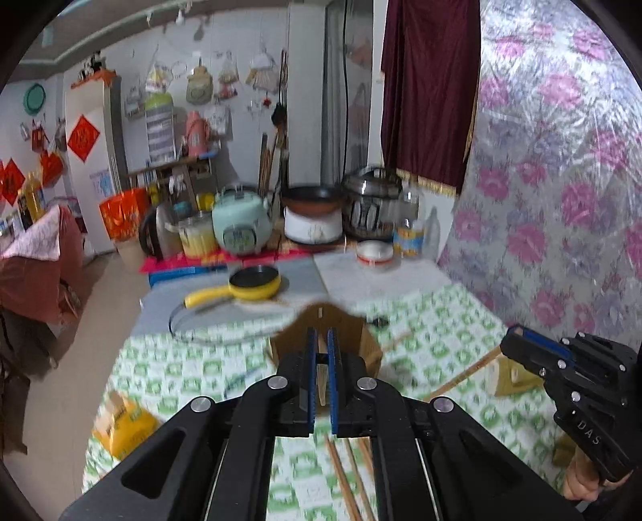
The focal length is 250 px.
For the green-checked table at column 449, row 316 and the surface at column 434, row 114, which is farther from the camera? The surface at column 434, row 114
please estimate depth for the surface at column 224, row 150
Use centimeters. 196.3 centimeters
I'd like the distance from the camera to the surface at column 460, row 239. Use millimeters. 714 millimeters
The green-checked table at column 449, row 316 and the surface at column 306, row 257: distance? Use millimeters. 524 millimeters
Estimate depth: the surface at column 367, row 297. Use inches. 26.2 inches
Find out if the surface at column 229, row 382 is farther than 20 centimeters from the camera Yep
